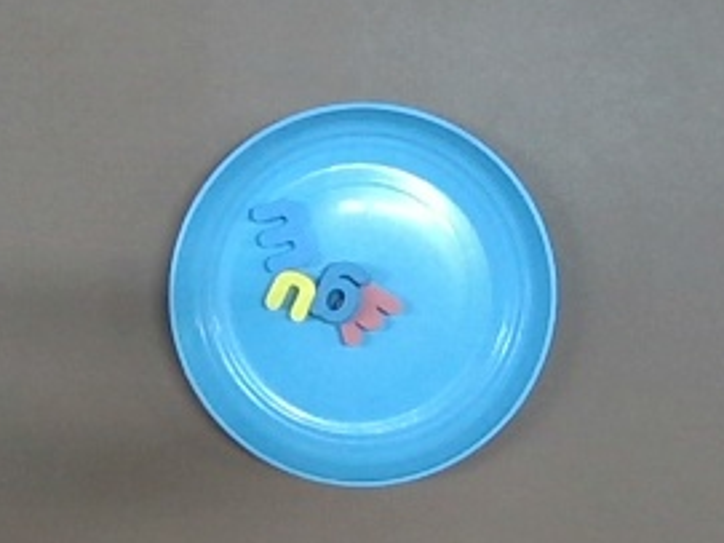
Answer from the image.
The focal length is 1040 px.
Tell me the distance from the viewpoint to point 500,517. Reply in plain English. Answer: Looking through the camera, point 500,517 is about 567 mm away.
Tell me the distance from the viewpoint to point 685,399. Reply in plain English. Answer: Looking through the camera, point 685,399 is about 564 mm away.
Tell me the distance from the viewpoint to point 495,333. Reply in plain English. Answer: Looking through the camera, point 495,333 is about 547 mm away.
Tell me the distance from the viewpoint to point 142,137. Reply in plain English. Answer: Looking through the camera, point 142,137 is about 544 mm away.
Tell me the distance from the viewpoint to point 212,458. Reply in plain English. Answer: Looking through the camera, point 212,458 is about 559 mm away.
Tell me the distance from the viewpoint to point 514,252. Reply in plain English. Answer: Looking through the camera, point 514,252 is about 542 mm away.
